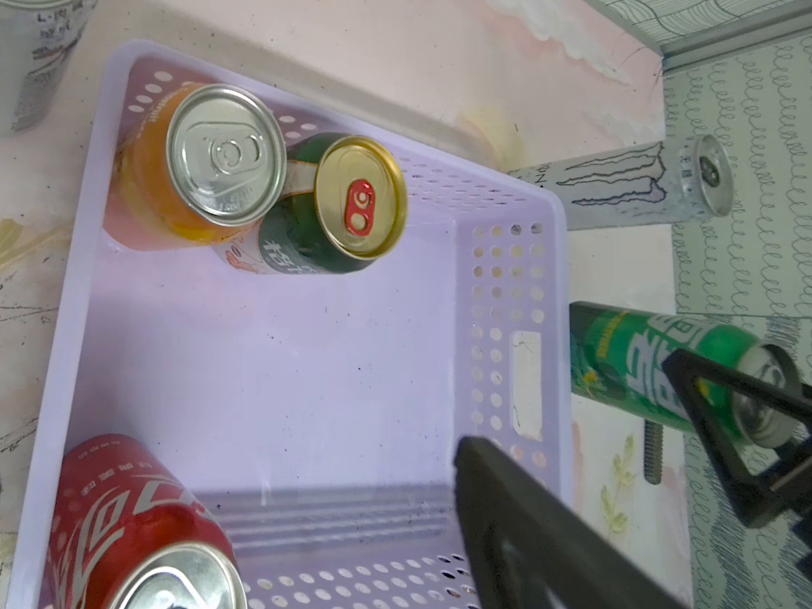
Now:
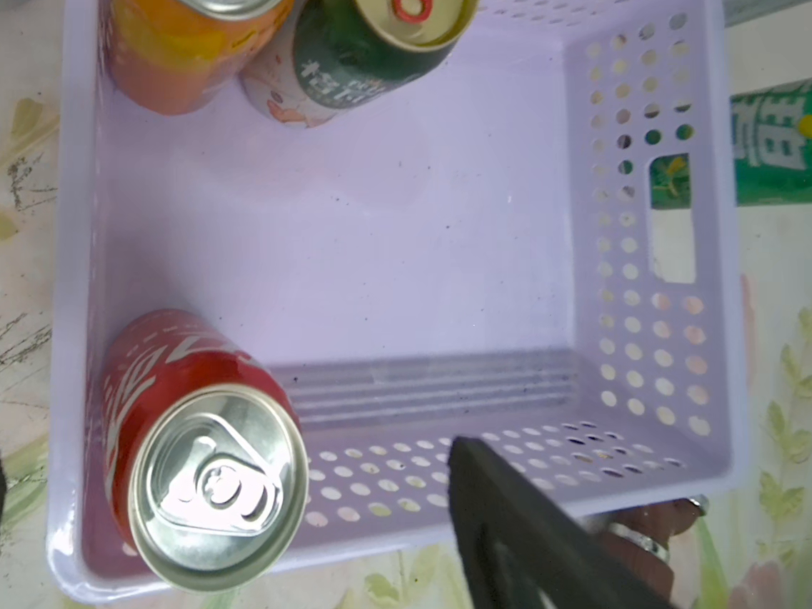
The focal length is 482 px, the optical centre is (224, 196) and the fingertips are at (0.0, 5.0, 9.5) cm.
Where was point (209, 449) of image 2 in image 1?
[168, 603]
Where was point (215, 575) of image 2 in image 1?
out of view
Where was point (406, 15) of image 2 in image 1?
[353, 229]
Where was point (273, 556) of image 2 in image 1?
out of view
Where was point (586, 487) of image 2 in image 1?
out of view
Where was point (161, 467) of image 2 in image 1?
out of view
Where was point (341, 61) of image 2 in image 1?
[299, 251]
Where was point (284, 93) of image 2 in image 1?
[243, 251]
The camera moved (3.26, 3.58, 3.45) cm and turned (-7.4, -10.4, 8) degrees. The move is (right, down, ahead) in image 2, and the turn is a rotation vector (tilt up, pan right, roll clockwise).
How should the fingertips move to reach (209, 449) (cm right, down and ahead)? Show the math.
In image 1: (168, 603)
Lens distortion: small
With the camera's turn undone = (168, 603) rotated by (7.4, 10.4, -8) degrees = (305, 506)
Disparity in x = 305 − 209 = 96 px
Pixels from centre = 305 − 224 = 81 px
Depth = (focal length × move right − pixels from centre × move ahead) ÷ disparity = (482 × 3.26 − 81 × 3.45) ÷ 96 = (1571.32 − 279.45) ÷ 96 = 1291.87 ÷ 96 = 13.5 cm
Right of the camera ≈ -0.4 cm
Down from the camera ≈ 6.6 cm
Offset = (right, down, depth) − fingertips = (-0.4, 6.6, 13.5) − (0.0, 5.0, 9.5) = (-0.4, 1.6, 4.0) cm
Between the fingers? no
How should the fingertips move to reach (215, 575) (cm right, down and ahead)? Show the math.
In image 1: out of view, so can't triangulate
Depth by eye ≈ 13.9 cm
Right of the camera ≈ -0.3 cm
Down from the camera ≈ 10.3 cm
Offset = (right, down, depth) − fingertips = (-0.3, 10.3, 13.9) − (0.0, 5.0, 9.5) = (-0.3, 5.3, 4.4) cm
Between the fingers? no
